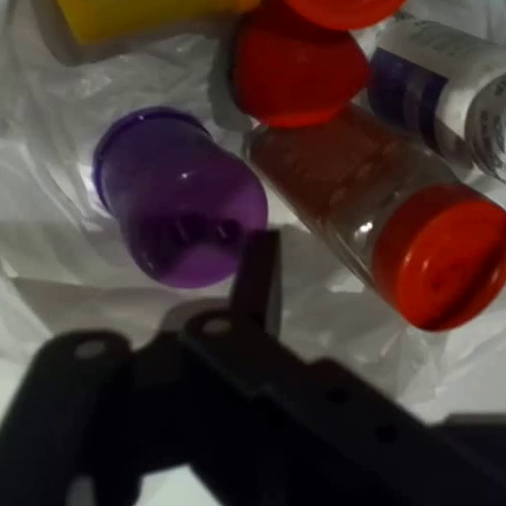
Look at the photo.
The red-lidded jar is roughly 43mm across.
Seen from the camera, the red ball-like toy lies at a depth of 231mm.
From the lens, the white bottle is about 250mm away.
